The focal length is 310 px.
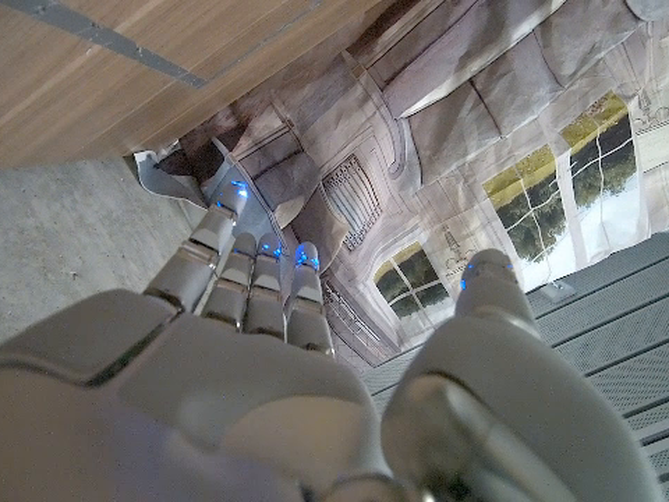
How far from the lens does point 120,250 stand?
0.479 metres

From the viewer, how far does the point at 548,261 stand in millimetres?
893

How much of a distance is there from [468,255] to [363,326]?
32.9cm

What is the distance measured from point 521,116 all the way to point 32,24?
0.838 m

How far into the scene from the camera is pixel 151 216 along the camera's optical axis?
2.000ft

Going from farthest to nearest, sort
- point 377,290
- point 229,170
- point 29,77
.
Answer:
point 377,290
point 229,170
point 29,77

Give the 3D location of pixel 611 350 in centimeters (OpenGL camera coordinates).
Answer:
(121.4, -41.5, -153.2)

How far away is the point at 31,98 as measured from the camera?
0.247 metres

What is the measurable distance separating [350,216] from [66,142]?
561 mm

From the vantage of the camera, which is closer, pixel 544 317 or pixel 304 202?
pixel 304 202

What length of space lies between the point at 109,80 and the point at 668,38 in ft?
3.612

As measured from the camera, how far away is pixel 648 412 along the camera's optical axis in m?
1.287

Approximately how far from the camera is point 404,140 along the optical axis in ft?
2.588

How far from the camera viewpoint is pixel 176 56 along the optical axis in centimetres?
34.8

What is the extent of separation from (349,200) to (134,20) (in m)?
0.558

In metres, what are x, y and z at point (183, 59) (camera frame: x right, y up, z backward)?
(-0.183, 0.212, -0.361)

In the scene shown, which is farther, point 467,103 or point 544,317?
point 544,317

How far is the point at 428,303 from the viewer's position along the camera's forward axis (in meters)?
0.930

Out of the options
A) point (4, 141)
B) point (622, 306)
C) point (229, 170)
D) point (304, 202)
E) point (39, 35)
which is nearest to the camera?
point (39, 35)

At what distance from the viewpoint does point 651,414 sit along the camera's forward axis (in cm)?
127.5

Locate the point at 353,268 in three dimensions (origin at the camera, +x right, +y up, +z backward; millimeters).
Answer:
(44, -44, -827)

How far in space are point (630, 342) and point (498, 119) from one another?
53.76 inches

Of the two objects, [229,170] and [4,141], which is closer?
[4,141]
